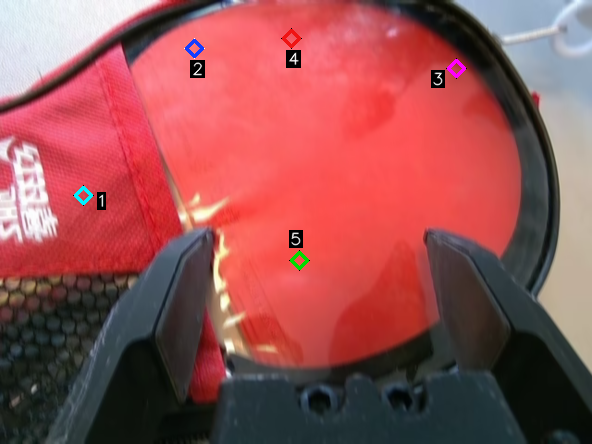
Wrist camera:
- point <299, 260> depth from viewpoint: 122 millimeters
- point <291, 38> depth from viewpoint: 154 millimeters
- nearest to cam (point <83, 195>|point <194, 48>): Point <83, 195>
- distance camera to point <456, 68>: 166 millimeters
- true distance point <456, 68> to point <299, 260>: 119 millimeters
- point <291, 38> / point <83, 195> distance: 104 millimeters
